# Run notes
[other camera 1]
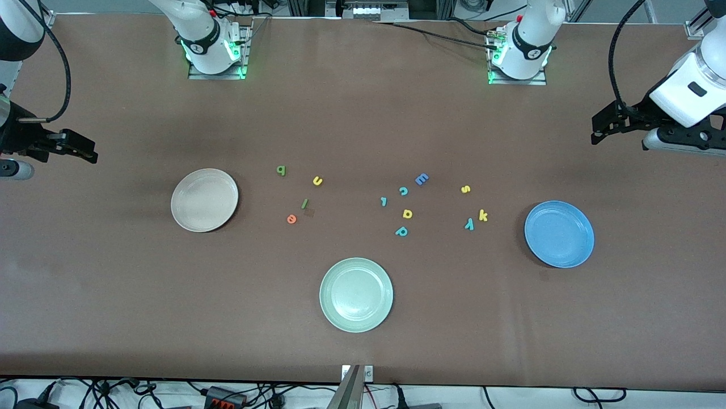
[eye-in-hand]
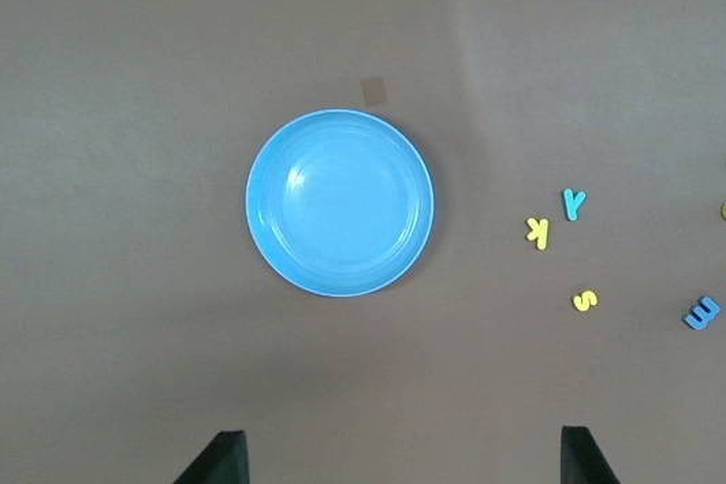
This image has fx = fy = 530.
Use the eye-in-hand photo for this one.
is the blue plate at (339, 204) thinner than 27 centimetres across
Yes
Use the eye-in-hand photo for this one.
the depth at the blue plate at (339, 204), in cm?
57.6 centimetres
